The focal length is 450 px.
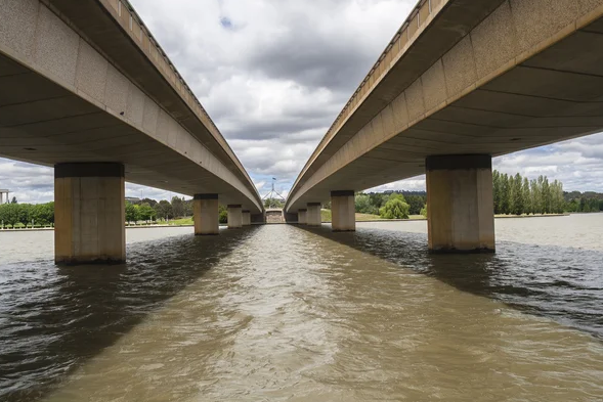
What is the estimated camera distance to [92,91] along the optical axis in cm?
1045

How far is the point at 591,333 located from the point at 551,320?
39.7 inches

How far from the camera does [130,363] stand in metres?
6.68

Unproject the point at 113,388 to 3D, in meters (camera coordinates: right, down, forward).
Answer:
(-2.41, 2.39, 5.70)

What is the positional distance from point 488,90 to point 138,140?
11830mm

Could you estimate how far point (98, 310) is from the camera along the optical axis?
35.1 ft

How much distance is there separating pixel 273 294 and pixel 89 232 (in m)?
12.6

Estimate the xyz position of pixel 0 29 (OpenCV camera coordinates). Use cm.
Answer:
(-466, -266, 689)

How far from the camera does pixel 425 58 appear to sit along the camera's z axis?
1251 cm

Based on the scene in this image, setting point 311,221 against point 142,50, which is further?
point 311,221

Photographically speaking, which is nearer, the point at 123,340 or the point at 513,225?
the point at 123,340

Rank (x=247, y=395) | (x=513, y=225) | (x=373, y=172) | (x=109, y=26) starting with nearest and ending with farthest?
(x=247, y=395) → (x=109, y=26) → (x=373, y=172) → (x=513, y=225)

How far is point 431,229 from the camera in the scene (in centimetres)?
2232

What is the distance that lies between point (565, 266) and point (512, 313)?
30.2 ft

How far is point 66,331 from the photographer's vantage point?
8674 millimetres

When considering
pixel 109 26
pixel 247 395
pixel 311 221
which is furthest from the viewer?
pixel 311 221

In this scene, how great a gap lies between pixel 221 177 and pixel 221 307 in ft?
80.4

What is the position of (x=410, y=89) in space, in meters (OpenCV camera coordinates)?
(3.63, -3.74, 14.95)

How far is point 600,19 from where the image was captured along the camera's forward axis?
6.78 metres

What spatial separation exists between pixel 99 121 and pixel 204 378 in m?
9.28

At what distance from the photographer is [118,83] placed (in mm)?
12135

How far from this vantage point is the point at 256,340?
7.74 meters

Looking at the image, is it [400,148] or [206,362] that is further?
[400,148]
